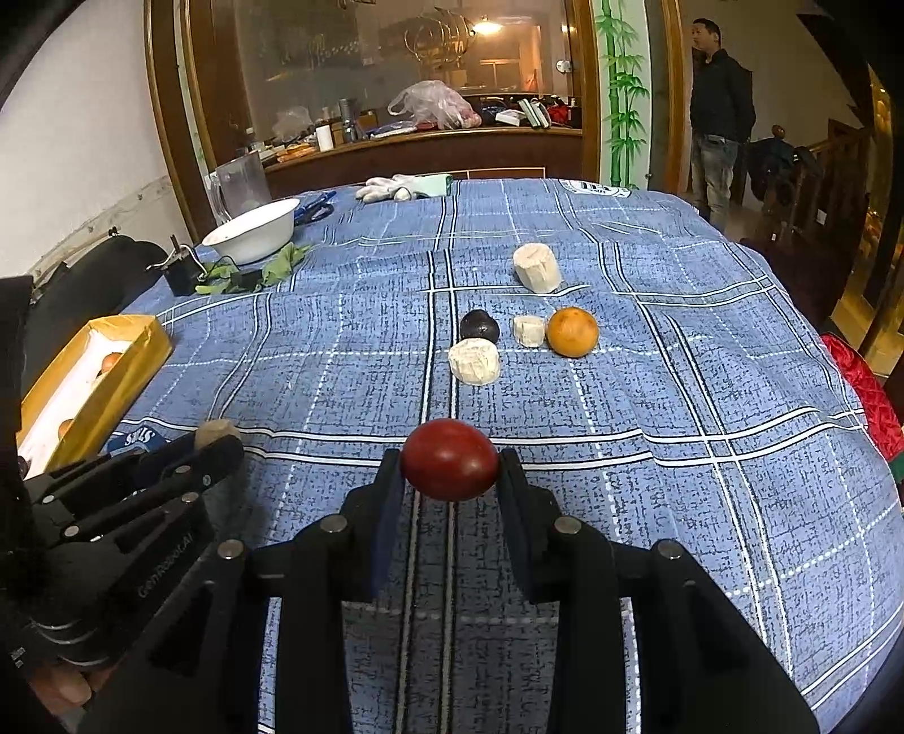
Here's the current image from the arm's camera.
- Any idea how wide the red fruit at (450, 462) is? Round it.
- approx. 0.03m
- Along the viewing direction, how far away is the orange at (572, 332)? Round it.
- approx. 0.19m
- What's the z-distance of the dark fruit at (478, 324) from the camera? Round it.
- approx. 0.21m
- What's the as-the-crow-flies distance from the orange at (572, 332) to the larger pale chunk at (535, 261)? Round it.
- approx. 0.08m
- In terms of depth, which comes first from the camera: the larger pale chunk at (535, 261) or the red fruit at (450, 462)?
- the red fruit
